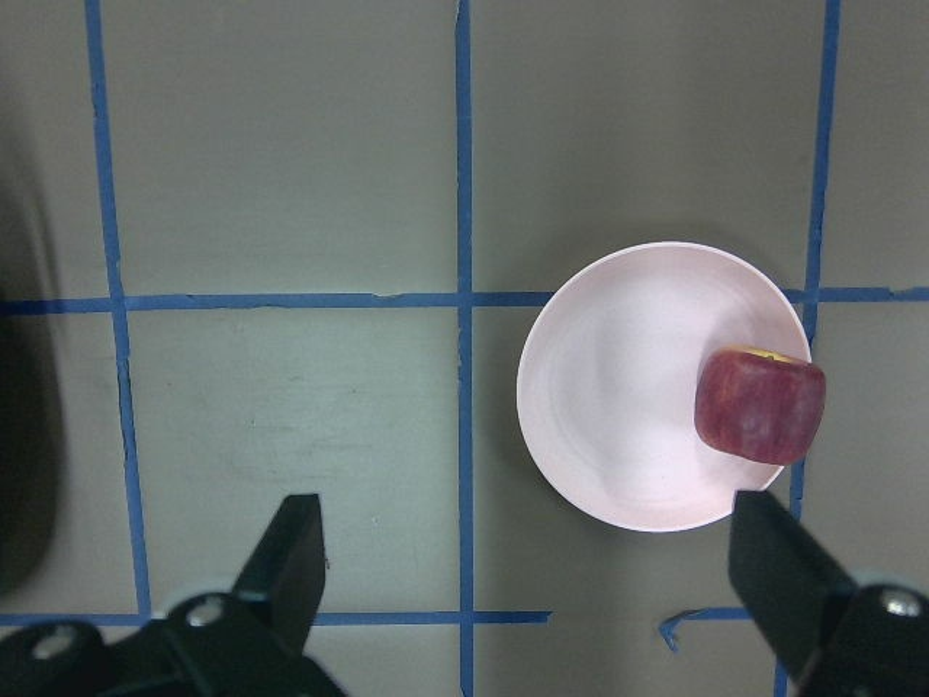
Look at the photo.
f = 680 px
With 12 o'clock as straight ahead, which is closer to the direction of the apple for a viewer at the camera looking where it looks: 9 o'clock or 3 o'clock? 3 o'clock
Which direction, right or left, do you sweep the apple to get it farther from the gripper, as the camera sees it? right
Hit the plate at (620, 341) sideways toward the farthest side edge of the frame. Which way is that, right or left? left
